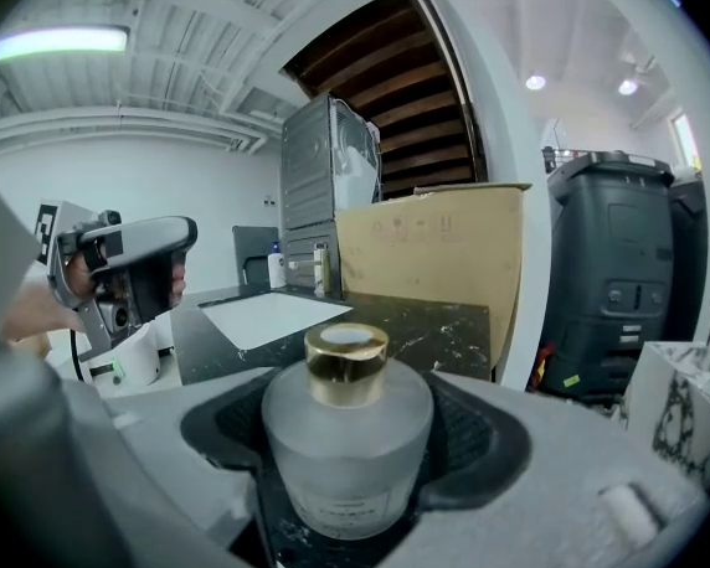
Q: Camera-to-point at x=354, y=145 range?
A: Estimated at 100.3 centimetres.
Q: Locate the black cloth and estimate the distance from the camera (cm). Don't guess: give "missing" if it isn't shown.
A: missing
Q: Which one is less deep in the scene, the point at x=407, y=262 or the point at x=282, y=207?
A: That's the point at x=407, y=262.
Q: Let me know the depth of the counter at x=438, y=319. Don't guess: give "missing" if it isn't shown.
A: Approximately 34.4 centimetres.
